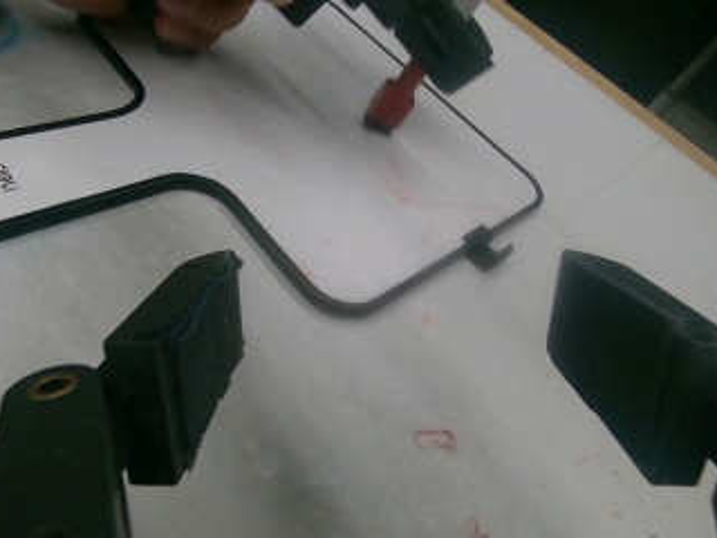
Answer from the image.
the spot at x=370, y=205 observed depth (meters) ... 0.208
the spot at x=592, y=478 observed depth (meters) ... 0.167
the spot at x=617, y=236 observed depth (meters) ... 0.269
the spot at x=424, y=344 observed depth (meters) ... 0.177
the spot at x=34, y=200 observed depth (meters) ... 0.155
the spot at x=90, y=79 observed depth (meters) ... 0.202
